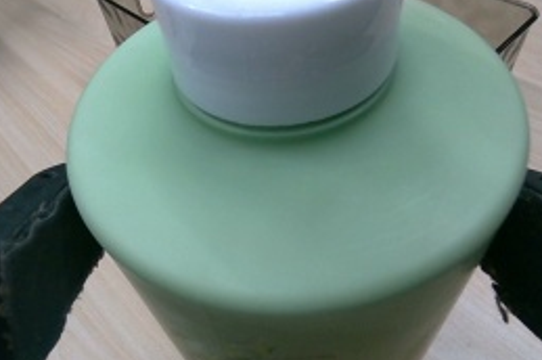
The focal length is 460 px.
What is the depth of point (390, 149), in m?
0.063
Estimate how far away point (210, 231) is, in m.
0.060
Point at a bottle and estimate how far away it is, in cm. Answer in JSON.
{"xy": [298, 137], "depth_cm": 6.5}
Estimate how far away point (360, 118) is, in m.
0.066
